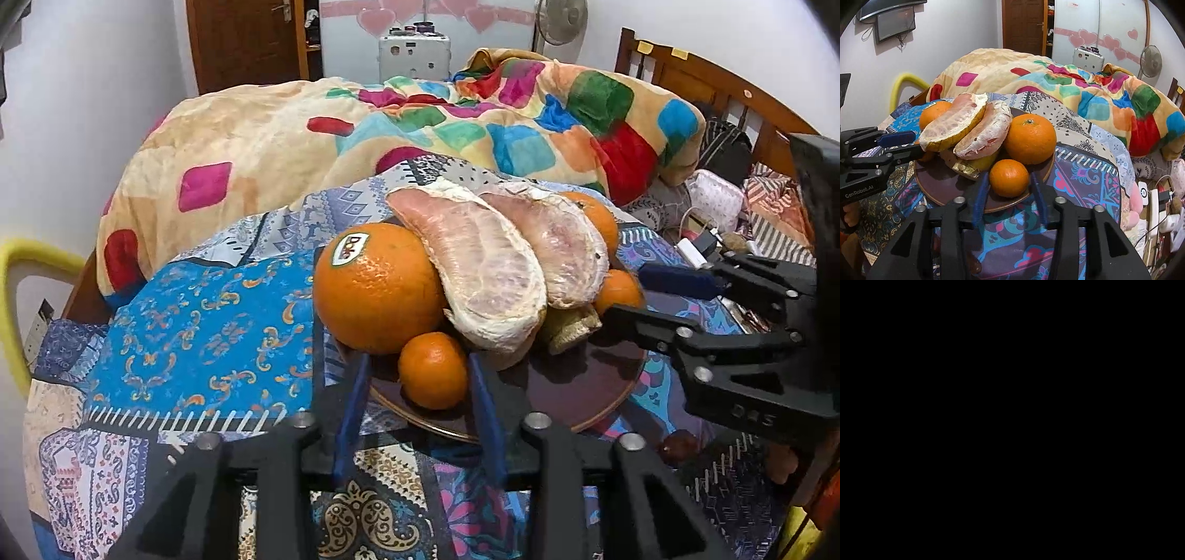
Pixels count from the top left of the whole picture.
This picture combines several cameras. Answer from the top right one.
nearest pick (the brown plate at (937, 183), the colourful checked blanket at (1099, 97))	brown plate
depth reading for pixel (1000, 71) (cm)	48.9
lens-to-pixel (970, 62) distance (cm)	56.7
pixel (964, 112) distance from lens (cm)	14.8
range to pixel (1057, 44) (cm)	136.6
